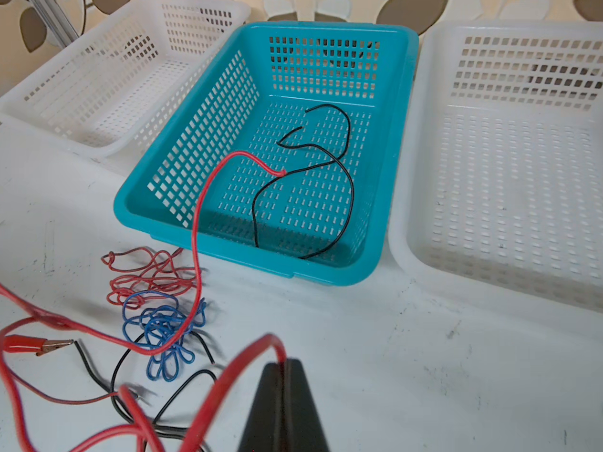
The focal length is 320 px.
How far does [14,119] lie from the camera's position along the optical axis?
424mm

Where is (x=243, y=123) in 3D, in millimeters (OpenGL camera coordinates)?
(-92, 150, -485)

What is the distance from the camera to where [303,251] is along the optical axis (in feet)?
1.26

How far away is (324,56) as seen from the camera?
1.515ft

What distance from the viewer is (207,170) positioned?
1.396ft

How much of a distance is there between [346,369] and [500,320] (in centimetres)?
15.6

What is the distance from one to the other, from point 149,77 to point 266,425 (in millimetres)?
701

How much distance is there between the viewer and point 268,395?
0.08m

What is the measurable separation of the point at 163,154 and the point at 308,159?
19.8cm

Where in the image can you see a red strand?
[209,409]

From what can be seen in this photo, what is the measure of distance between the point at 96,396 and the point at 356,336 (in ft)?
0.89

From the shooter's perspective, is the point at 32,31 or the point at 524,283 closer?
the point at 524,283

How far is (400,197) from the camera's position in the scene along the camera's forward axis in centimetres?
28.6

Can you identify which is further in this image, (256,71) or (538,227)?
(256,71)

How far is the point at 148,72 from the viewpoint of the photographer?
61.4 centimetres

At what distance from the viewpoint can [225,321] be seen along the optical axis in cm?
35.5

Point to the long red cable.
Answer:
(194, 216)

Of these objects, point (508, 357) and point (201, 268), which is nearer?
point (508, 357)

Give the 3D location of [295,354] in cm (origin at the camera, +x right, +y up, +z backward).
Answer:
(-0.8, -11.9, -33.3)
